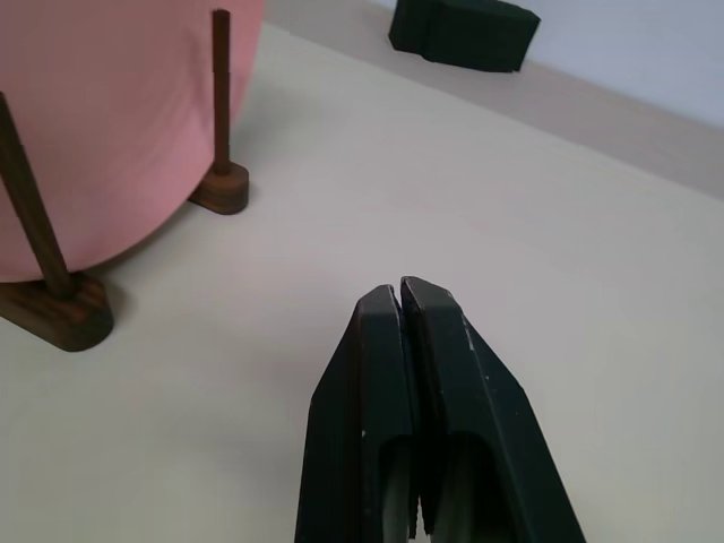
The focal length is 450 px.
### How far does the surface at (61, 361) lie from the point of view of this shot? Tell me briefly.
Maybe 16.5 cm.

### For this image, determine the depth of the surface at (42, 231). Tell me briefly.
Around 14.4 cm.

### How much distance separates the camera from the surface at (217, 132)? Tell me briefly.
I'd estimate 21.1 cm.

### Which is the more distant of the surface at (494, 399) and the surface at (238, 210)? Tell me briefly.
That would be the surface at (238, 210).

